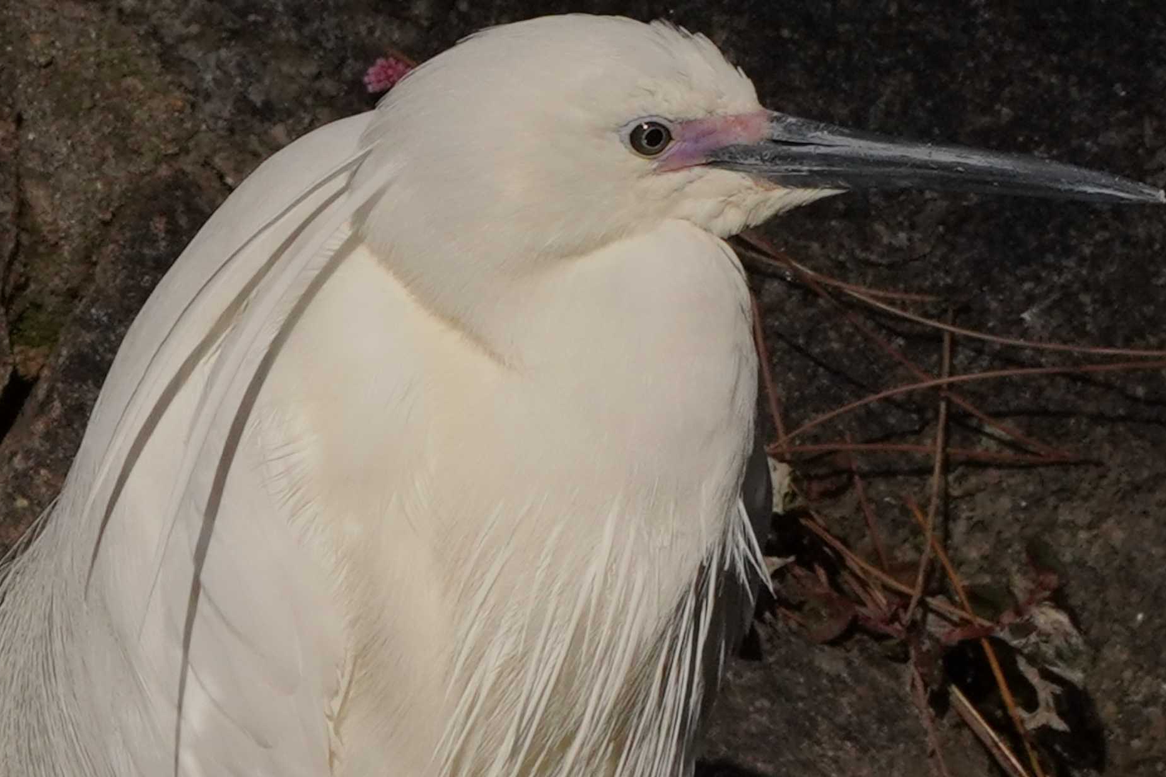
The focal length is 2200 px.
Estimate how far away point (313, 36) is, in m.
0.428
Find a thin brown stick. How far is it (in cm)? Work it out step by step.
Position in the image: (934, 482)
Edges: (908, 621), (950, 335)
Apparent size = sqrt((950 - 908)^2 + (621 - 335)^2) = 289 px
Real size: about 5.8 cm
Distance from the camera = focal length * real size / apparent size = 2200 * 5.8 / 289 = 44.2 cm
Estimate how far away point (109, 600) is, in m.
0.331
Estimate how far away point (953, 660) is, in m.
0.457
